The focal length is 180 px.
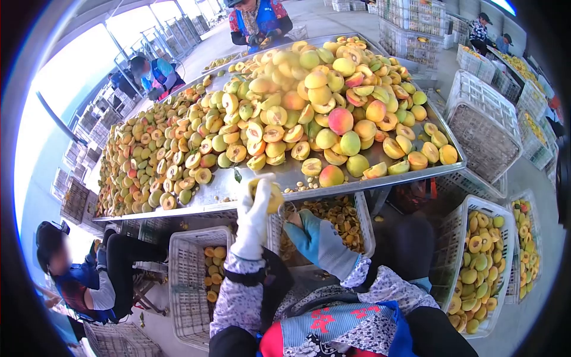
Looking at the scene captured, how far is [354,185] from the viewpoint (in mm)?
401

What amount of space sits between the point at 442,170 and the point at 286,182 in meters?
0.439

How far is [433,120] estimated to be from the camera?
45.5cm

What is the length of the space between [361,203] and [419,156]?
255mm

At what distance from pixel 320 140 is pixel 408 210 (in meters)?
0.502

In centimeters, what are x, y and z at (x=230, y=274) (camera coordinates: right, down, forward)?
(-12.1, 17.7, 30.8)

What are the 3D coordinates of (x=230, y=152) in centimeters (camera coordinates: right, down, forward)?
(-20.9, -10.2, 57.8)

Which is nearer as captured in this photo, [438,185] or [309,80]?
[309,80]

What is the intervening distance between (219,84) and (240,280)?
4.168 feet

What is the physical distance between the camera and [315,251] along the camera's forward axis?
0.303 meters

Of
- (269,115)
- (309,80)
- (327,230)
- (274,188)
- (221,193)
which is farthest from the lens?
(221,193)

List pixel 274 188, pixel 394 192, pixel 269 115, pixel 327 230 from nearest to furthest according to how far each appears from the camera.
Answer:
pixel 327 230 < pixel 274 188 < pixel 269 115 < pixel 394 192

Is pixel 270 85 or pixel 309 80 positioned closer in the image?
pixel 309 80

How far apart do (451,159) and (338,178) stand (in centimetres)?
34.1

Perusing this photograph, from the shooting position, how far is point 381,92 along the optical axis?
1.358 feet

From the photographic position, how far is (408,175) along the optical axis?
0.379 meters

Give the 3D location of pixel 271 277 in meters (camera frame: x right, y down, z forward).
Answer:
(-0.047, 0.201, 0.350)

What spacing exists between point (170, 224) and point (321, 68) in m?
1.304

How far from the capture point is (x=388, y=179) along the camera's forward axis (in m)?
0.380

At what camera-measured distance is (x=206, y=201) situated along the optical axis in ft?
1.811

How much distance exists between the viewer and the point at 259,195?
32.9 centimetres

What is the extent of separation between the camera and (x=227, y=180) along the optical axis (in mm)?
570

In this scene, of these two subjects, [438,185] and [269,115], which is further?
[438,185]
